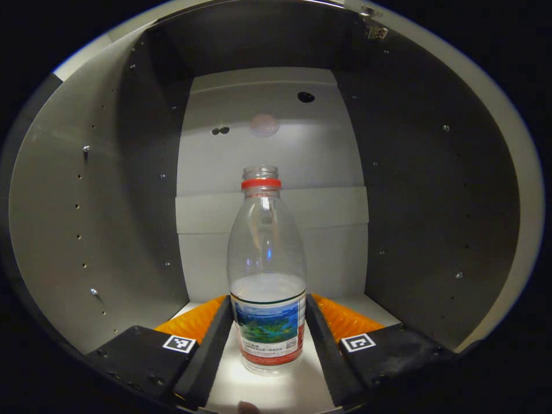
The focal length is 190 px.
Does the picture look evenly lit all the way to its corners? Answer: No, the corners fall into black while the middle is fairly well lit.
am i right that the spot at (216, 317) is further from camera than the light back panel seen at (269, 149)
Yes or no? Answer: no
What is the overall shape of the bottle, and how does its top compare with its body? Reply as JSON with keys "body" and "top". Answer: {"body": "cylindrical", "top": "narrow neck"}
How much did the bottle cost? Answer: Can't tell from the photo.
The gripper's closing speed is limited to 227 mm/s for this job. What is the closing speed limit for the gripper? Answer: 227 mm/s
